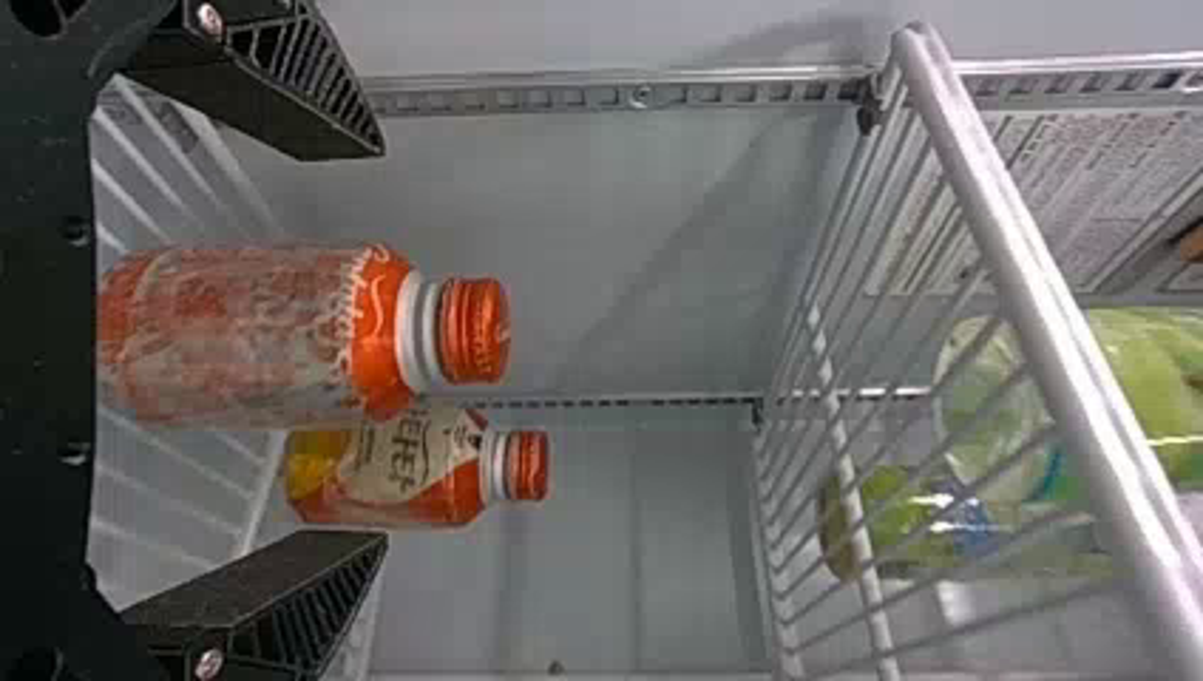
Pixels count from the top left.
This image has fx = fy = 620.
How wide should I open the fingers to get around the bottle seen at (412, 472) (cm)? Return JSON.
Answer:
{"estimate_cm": 5.6}
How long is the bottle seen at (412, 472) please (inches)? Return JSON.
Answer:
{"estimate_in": 5.0}
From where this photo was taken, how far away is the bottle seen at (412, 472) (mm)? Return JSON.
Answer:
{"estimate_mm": 300}
